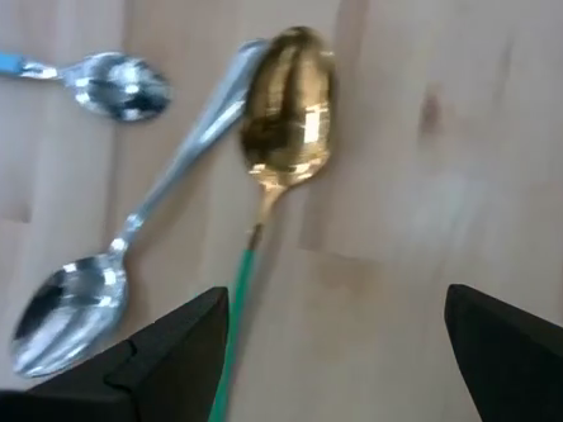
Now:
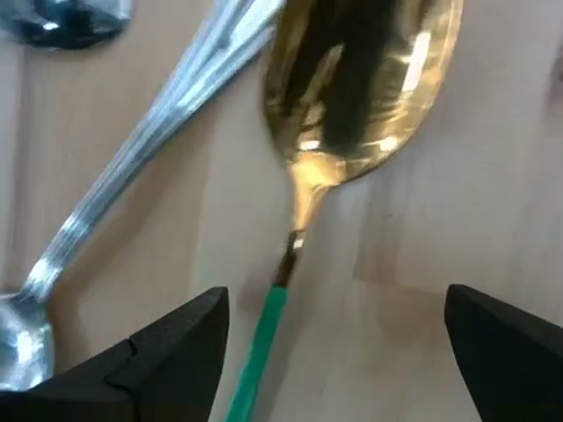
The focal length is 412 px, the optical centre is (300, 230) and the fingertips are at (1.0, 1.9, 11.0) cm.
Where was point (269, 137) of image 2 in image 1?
[245, 160]
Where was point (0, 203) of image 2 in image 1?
[100, 204]
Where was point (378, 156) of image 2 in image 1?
[309, 169]
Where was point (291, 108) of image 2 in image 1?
[256, 142]
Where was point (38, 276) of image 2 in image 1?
[119, 245]
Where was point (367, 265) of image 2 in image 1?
[307, 238]
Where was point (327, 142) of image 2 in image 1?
[278, 161]
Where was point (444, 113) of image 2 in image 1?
[353, 143]
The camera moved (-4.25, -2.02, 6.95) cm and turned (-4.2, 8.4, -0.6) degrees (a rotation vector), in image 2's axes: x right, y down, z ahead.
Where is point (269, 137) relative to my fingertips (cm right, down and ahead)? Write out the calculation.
Same point in image 1: (245, 160)
Lens distortion: small
Without the rotation = (245, 160) rotated by (4.2, -8.4, 0.6) degrees = (181, 125)
Shift in x = 181 - 269 = -88 px
Pixels from centre = 181 - 300 = -119 px
Depth = (focal length · move right - pixels from centre · move ahead) / shift = (412 · (-4.25) - (-119) · 6.95) / (-88) = (-1751 - (-827.05)) / (-88) = -923.95 / (-88) = 10.5 cm
Right of the camera = (x - centre x) · depth / focal length = (269 - 300) · 10.5 / 412 = -0.8 cm
Down from the camera = (y - centre y) · depth / focal length = (137 - 230) · 10.5 / 412 = -2.4 cm
From the fingertips = (right, down, depth) - fingertips = (-0.8, -2.4, 10.5) - (1.0, 1.9, 11.0) = (-1.8, -4.3, -0.5) cm
Between the fingers? no
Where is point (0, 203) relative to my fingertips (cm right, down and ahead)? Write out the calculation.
Same point in image 1: (100, 204)
Lens distortion: small
Without the rotation = (100, 204) rotated by (4.2, -8.4, 0.6) degrees = (17, 167)
Shift in y = 167 - 203 = -36 px
Pixels from centre = 167 - 230 = -63 px
Depth = (focal length · move down - pixels from centre · move ahead) / shift = (412 · (-2.02) - (-63) · 6.95) / (-36) = (-832.24 - (-437.85)) / (-36) = -394.39 / (-36) = 11.0 cm
Right of the camera = (x - centre x) · depth / focal length = (0 - 300) · 11.0 / 412 = -8.0 cm
Down from the camera = (y - centre y) · depth / focal length = (203 - 230) · 11.0 / 412 = -0.7 cm
From the fingertips = (right, down, depth) - fingertips = (-8.0, -0.7, 11.0) - (1.0, 1.9, 11.0) = (-9.0, -2.6, 0.0) cm
Between the fingers? no
